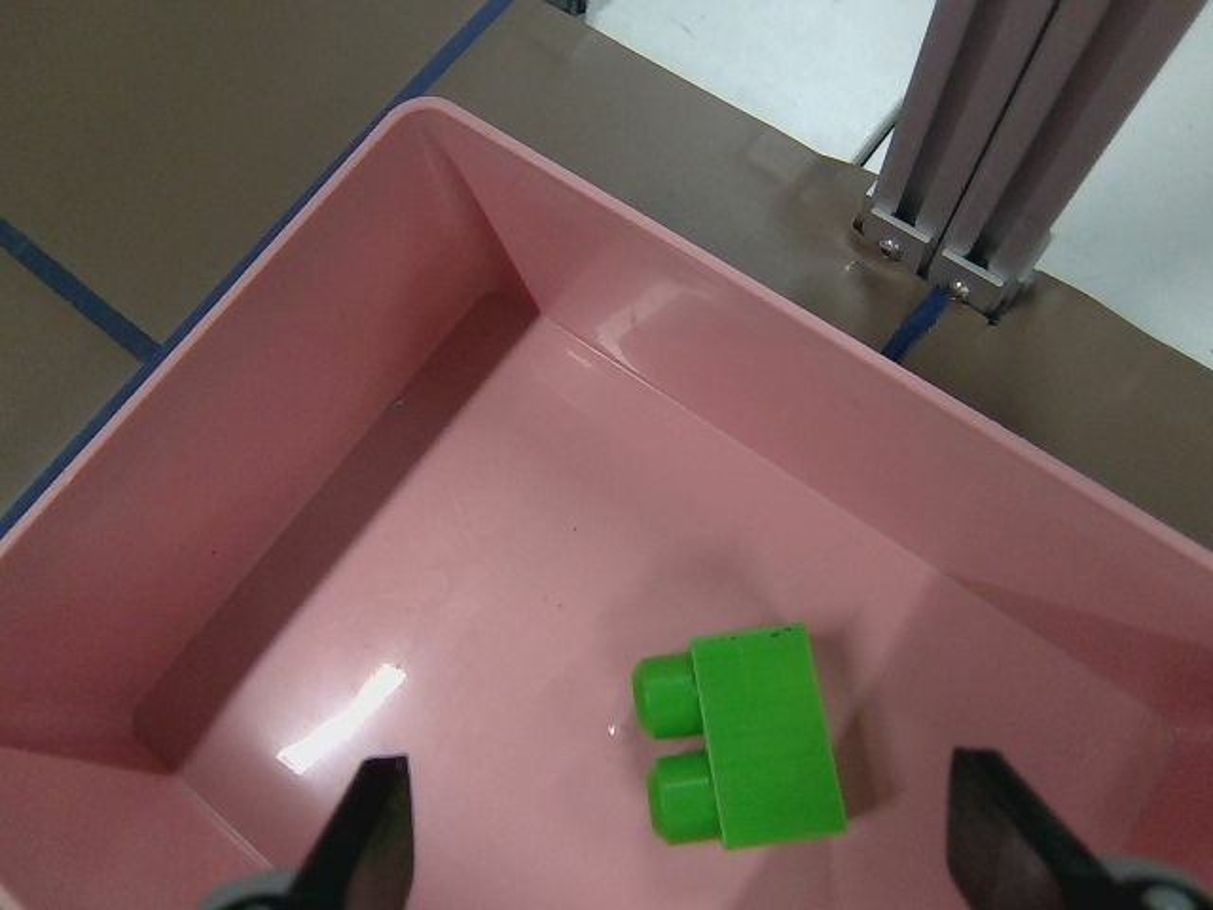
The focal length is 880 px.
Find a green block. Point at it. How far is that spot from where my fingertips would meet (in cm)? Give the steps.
Where the fingertips would meet: at (677, 778), depth ≈ 16.0 cm
Green block: at (760, 785), depth ≈ 26.5 cm
Ahead = object depth − fingertip depth = 26.5 − 16.0 = 10.5 cm
Right of the fingertips ≈ 3.3 cm
Down from the fingertips ≈ 4.2 cm
Straight-line distance = √(ahead² + right² + down²) = √(10.5² + 3.3² + 4.2²) = 11.8 cm
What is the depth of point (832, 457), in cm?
29.3
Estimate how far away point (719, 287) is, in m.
0.248
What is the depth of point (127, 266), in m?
0.387
